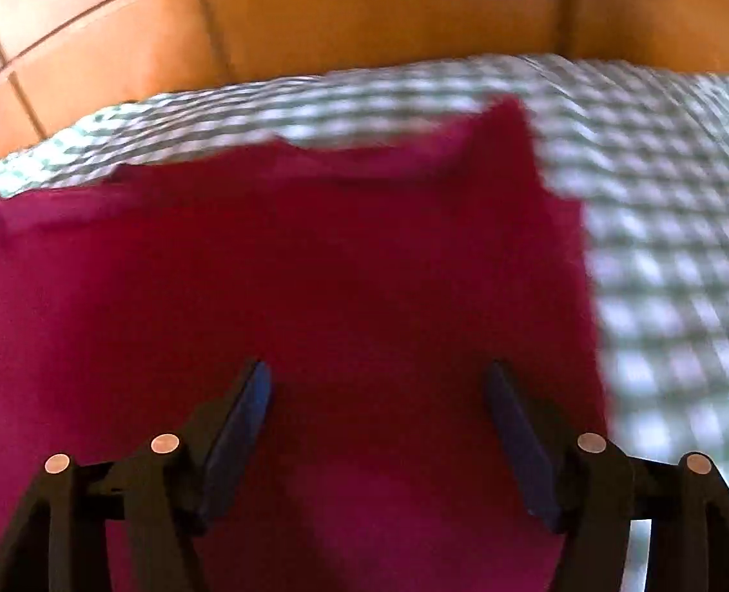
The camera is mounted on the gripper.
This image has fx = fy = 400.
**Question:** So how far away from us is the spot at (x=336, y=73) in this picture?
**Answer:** 13.9 inches

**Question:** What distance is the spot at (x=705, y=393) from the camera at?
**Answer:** 4.9 inches

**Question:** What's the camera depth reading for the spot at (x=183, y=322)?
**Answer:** 5.8 inches

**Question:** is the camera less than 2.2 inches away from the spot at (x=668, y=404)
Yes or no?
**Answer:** no

